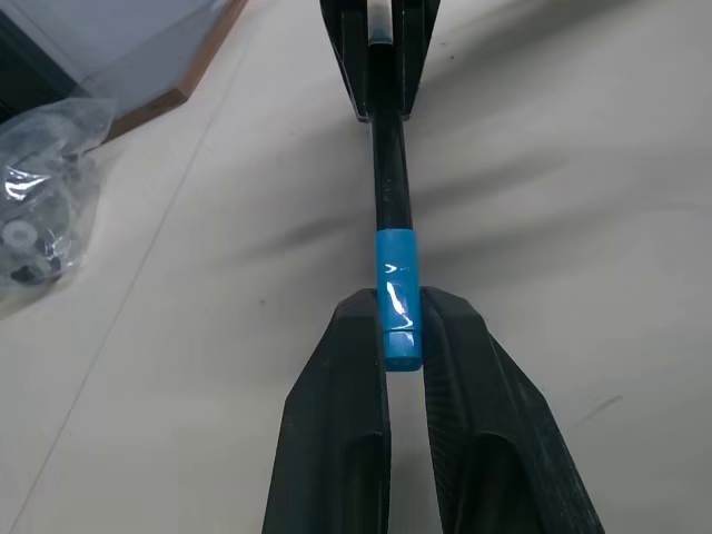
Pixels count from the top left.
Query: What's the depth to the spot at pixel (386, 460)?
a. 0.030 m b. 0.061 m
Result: b
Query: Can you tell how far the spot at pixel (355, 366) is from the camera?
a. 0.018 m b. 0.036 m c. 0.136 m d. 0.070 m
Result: d
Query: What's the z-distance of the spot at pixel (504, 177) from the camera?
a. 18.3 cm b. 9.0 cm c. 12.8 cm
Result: a
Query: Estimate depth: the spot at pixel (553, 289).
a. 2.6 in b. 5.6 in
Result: b
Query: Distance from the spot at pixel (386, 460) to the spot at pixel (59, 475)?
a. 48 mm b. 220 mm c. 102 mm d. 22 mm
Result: b
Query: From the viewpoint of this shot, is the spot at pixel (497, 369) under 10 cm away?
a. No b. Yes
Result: b
